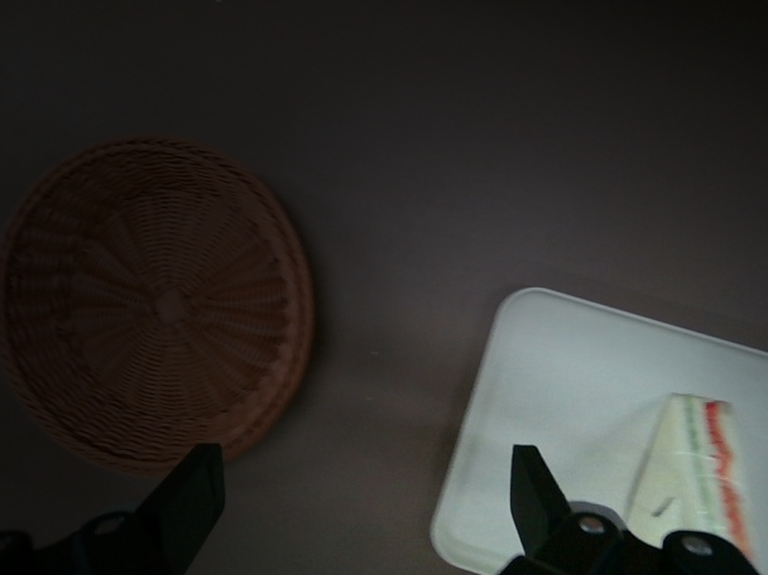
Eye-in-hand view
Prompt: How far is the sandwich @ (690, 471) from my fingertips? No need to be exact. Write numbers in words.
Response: Fourteen inches.

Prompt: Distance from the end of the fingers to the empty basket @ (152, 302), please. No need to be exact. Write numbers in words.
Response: Fifteen inches.

